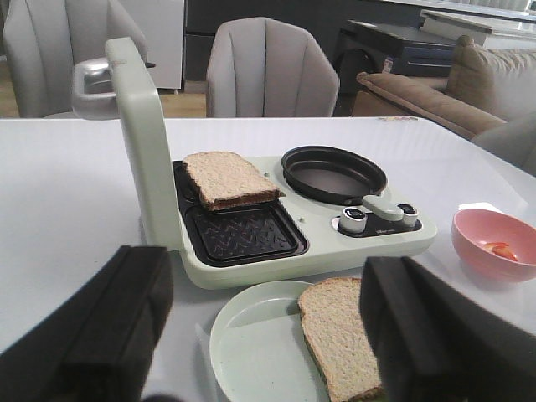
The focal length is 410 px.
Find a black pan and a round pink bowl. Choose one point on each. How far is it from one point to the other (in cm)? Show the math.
Black pan: at (330, 175), depth ≈ 67.1 cm
Round pink bowl: at (477, 228), depth ≈ 62.2 cm
Offset in the image plane ≈ 22.8 cm
Depth offset = 67.1 − 62.2 = 4.9 cm
Total distance = √(offset in the image plane² + depth offset²) = √(22.8² + 4.9²) = 23.3 cm
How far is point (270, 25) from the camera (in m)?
1.47
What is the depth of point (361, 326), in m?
0.44
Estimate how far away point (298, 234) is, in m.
0.51
